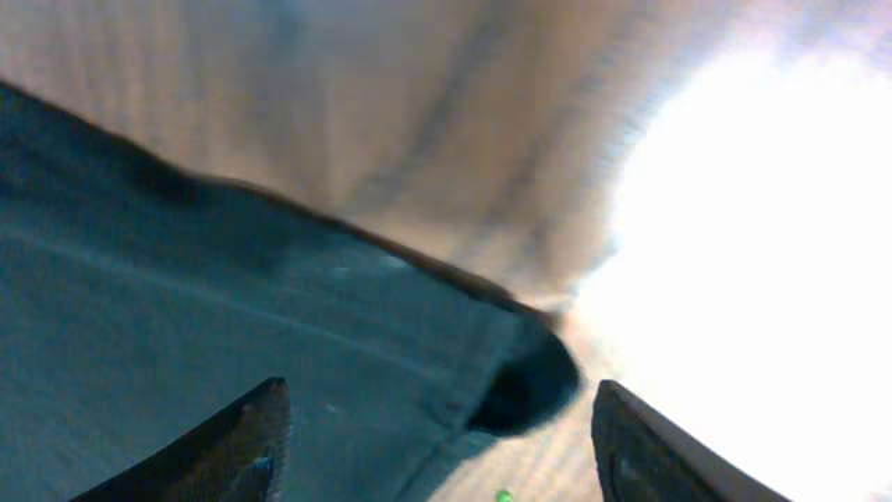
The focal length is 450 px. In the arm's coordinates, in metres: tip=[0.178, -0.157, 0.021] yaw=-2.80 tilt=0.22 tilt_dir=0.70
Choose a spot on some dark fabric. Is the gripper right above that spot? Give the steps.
Dark fabric: pixel (184, 292)
Where the gripper would land: (469, 312)
Error right in the picture ≈ -0.097 m
Error up in the picture ≈ -0.010 m (measured in the arm's xy plane; from this camera angle, the point appears above the landing spot)
Picture right, in the arm's axes = (cos(yaw), sin(yaw)) = (cos(-2.80), sin(-2.80)) = (-0.942, -0.335)
Picture up, in the arm's axes = (-sin(yaw), cos(yaw)) = (0.335, -0.942)
Move = error right * picture right + error up * picture up = -0.097 * (-0.942, -0.335) + (-0.010) * (0.335, -0.942) = (0.088, 0.042) m
New position = tip + move = (0.178, -0.157) + (0.088, 0.042) = (0.266, -0.115) m
Length of the move = sqrt(0.088^2 + 0.042^2) = 0.098 m
Lined up (within 0.02 m)? 0.098 >= 0.02, so no
